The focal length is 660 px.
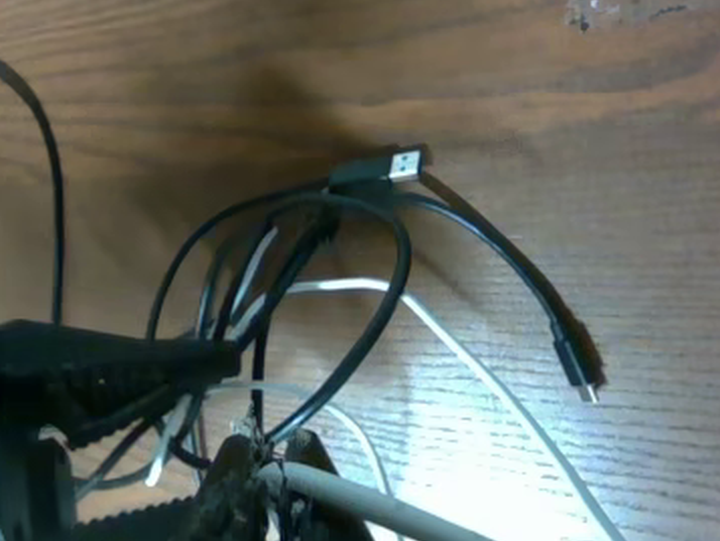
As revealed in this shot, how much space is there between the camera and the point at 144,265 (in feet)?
1.136

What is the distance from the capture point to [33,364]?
193 mm

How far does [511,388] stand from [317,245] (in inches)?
4.00

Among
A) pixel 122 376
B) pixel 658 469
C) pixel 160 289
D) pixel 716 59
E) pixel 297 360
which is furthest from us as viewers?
pixel 160 289

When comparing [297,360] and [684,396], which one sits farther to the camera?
[297,360]

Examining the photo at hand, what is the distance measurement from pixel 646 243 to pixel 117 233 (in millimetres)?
257

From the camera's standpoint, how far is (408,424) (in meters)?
0.296

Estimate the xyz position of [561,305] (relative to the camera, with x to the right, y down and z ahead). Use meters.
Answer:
(0.076, 0.013, 0.266)

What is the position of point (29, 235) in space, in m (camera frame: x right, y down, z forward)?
(-0.205, -0.022, 0.380)

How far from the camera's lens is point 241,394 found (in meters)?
0.329

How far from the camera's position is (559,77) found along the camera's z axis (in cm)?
25.7

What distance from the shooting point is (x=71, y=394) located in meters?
0.206

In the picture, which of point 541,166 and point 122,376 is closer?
point 122,376

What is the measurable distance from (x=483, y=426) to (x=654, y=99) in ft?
0.460

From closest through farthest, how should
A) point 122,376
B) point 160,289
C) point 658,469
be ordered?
point 122,376
point 658,469
point 160,289

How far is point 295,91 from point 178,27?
0.256 feet

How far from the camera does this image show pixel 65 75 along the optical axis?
35.5 cm

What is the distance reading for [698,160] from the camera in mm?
244

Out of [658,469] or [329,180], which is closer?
[658,469]

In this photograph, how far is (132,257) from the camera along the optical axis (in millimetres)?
349

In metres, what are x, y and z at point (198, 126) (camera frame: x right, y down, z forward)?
(-0.082, -0.073, 0.323)

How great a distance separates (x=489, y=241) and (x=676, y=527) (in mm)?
124

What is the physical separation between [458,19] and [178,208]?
0.535ft
